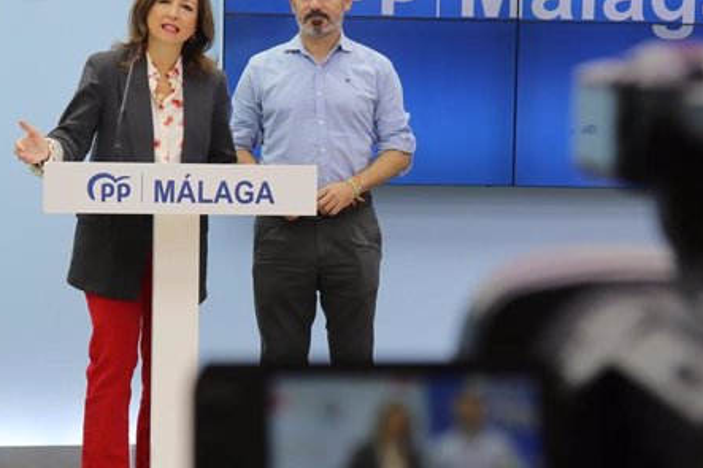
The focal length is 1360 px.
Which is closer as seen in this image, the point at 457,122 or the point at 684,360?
the point at 684,360

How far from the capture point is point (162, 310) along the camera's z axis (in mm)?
3297

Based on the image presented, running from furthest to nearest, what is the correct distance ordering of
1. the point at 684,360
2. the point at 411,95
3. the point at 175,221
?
the point at 411,95
the point at 175,221
the point at 684,360

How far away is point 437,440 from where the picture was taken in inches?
21.7

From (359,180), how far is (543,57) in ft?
4.10

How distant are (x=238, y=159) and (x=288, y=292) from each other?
1.25 ft

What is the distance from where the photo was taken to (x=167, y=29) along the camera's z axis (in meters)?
3.38

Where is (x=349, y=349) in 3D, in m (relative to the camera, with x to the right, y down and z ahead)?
(0.00, 0.32, 3.74)

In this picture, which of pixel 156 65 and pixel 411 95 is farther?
pixel 411 95

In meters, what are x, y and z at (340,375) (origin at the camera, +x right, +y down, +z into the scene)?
(0.00, 0.06, 0.54)

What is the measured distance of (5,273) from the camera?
183 inches

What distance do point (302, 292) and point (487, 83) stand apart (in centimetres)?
126

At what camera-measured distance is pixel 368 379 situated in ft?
1.79

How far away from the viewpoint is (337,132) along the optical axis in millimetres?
3687

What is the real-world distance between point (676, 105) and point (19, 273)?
169 inches

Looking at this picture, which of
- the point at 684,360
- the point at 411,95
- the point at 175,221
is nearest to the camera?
the point at 684,360

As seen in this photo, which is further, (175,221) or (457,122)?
(457,122)

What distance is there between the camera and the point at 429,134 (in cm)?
458

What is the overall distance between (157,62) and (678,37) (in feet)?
6.72

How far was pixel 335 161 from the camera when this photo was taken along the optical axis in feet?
12.1

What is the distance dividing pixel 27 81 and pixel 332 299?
1.51 meters

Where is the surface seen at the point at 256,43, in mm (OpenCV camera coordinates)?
(-310, -620, 4439)

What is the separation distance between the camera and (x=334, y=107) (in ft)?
12.1
